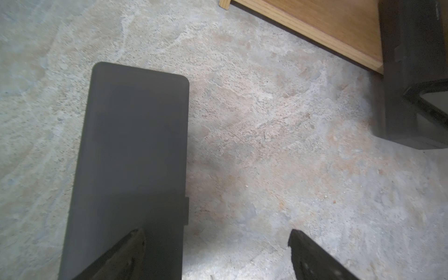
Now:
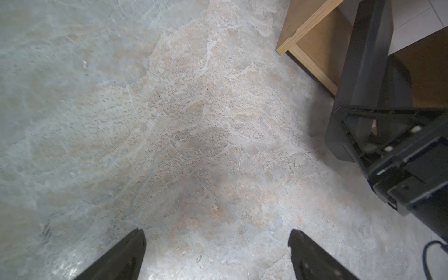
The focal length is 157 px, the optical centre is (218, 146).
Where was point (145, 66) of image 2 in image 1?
[42, 66]
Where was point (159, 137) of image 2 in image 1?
[70, 142]
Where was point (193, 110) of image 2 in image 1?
hidden
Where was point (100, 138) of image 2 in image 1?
out of view
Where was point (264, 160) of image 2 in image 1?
[219, 140]
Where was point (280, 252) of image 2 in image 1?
[258, 247]
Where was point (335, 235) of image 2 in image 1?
[339, 213]
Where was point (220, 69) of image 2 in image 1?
[142, 46]
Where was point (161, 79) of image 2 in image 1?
[65, 76]
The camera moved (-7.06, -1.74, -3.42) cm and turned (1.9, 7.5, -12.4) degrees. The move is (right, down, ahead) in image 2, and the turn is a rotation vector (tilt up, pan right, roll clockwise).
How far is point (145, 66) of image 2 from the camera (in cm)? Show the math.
In image 1: (42, 66)
Lens distortion: small, but non-square pixels can throw off triangulation
Depth by eye ~ 14.0 cm
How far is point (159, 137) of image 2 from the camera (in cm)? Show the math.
In image 1: (70, 142)
Lens distortion: small
With the camera's turn undone = (70, 142) rotated by (-1.9, -7.5, 12.4) degrees = (31, 108)
Shift in x = 31 - 159 = -128 px
Pixels from centre = 31 - 218 = -187 px
Depth = (focal length * move right - pixels from centre * move ahead) / shift = (157 * (-7.06) - (-187) * (-3.42)) / (-128) = (-1108.42 - 639.54) / (-128) = -1747.96 / (-128) = 13.7 cm
